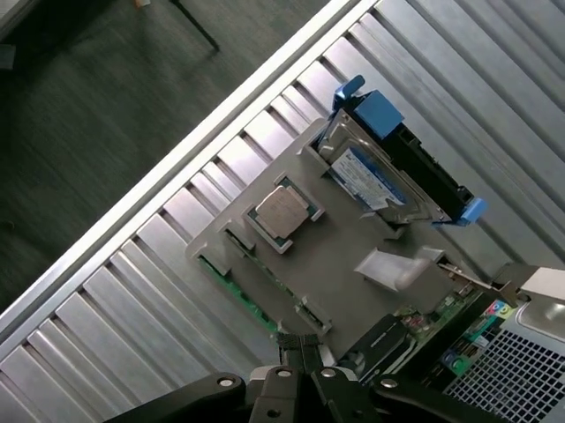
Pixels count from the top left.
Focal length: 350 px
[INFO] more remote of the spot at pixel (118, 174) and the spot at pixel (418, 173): spot at pixel (118, 174)
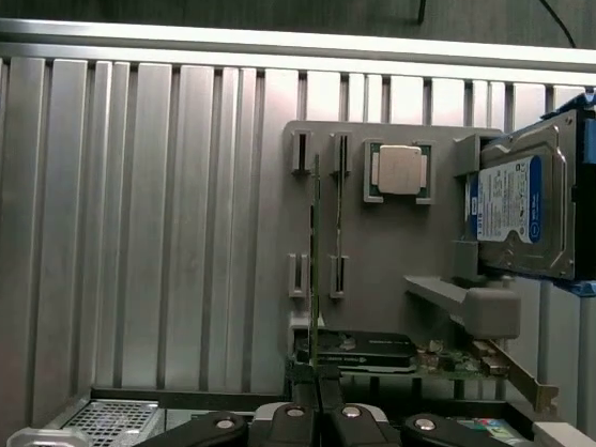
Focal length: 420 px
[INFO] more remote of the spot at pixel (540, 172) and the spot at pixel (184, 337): spot at pixel (184, 337)
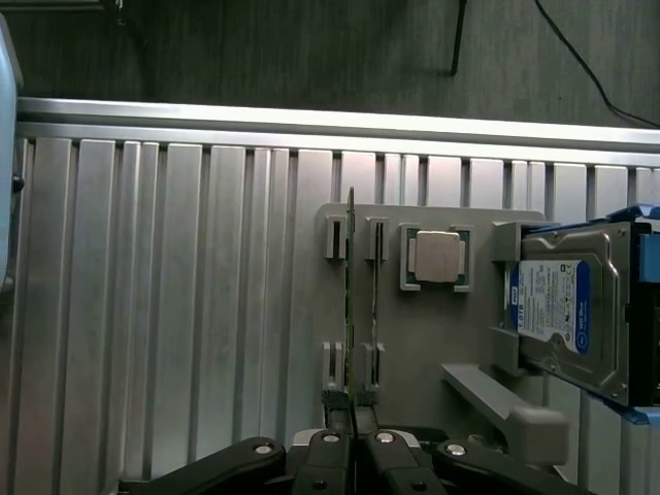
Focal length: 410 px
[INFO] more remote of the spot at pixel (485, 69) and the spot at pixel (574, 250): spot at pixel (485, 69)
